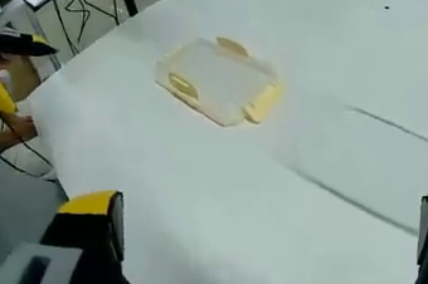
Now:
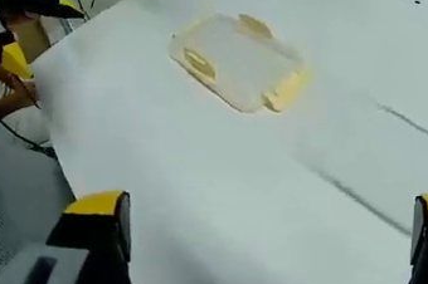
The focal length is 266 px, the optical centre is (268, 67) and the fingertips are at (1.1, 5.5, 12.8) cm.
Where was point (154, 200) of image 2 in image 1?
[144, 220]
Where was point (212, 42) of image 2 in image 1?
[193, 65]
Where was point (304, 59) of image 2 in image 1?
[278, 73]
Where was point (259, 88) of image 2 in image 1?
[239, 103]
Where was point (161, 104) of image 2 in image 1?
[150, 126]
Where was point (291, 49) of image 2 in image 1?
[266, 65]
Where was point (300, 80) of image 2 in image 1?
[276, 92]
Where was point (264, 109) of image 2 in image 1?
[245, 122]
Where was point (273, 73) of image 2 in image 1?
[251, 88]
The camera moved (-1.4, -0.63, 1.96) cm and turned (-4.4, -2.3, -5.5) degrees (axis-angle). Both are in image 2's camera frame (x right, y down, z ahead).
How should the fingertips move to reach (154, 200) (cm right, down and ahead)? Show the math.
Same point in image 1: (144, 220)
Lens distortion: too large to triangulate
Estimated depth ~ 20.6 cm
Right of the camera ~ -10.5 cm
Down from the camera ~ 12.2 cm
Offset = (right, down, depth) - fingertips = (-10.5, 12.2, 20.6) - (1.1, 5.5, 12.8) = (-11.6, 6.7, 7.8) cm
If I closed now, would that point be between the fingertips? no
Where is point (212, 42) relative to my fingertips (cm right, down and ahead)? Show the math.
Same point in image 1: (193, 65)
Lens distortion: small
With the camera's turn undone = (193, 65) rotated by (4.4, 2.3, 5.5) degrees = (206, 38)
Parallax in x = 206 - 212 = -6 px, too small to triangulate
Estimated depth ~ 35.8 cm
Right of the camera ~ -7.7 cm
Down from the camera ~ -3.6 cm
Offset = (right, down, depth) - fingertips = (-7.7, -3.6, 35.8) - (1.1, 5.5, 12.8) = (-8.8, -9.1, 23.0) cm
If I closed now, would that point be between the fingertips? no
